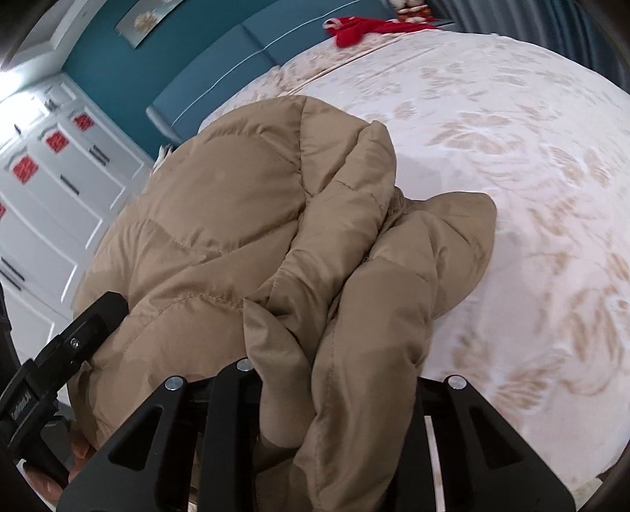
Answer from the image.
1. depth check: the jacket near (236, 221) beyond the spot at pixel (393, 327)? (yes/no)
yes
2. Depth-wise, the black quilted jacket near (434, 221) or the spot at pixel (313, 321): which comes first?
not in the image
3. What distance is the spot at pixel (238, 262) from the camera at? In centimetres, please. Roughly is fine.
11 centimetres
